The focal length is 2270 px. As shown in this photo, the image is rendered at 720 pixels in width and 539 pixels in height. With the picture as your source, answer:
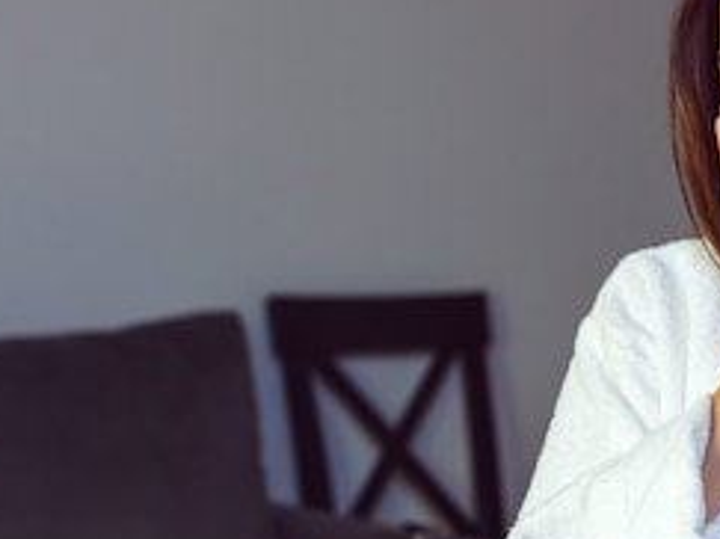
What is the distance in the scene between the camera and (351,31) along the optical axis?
12.1ft

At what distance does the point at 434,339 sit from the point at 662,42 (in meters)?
0.74

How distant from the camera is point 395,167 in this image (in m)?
3.73

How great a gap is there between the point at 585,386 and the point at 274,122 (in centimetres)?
199

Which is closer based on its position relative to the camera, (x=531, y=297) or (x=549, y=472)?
(x=549, y=472)

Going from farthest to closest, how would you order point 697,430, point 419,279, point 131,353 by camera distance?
point 419,279
point 131,353
point 697,430

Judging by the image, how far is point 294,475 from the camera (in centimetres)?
363

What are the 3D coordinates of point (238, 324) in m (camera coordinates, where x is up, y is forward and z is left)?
(-0.08, 3.32, 0.18)

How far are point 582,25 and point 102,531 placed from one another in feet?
4.72

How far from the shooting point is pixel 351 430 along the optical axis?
3709 millimetres

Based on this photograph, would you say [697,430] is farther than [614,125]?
No

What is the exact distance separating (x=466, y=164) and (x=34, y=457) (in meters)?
1.11

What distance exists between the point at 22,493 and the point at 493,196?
1.19 meters

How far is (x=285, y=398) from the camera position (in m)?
3.60

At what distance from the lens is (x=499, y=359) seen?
387cm

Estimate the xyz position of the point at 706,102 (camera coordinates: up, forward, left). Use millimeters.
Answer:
(124, 1668, -256)

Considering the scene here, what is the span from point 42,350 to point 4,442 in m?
0.19

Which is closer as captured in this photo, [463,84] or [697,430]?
[697,430]

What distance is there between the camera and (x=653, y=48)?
4.03 m

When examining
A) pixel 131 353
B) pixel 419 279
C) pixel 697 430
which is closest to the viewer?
pixel 697 430

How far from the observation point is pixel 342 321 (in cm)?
362

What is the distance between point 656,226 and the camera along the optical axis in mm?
4060

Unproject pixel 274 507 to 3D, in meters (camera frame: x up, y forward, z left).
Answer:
(-0.34, 3.27, 0.12)
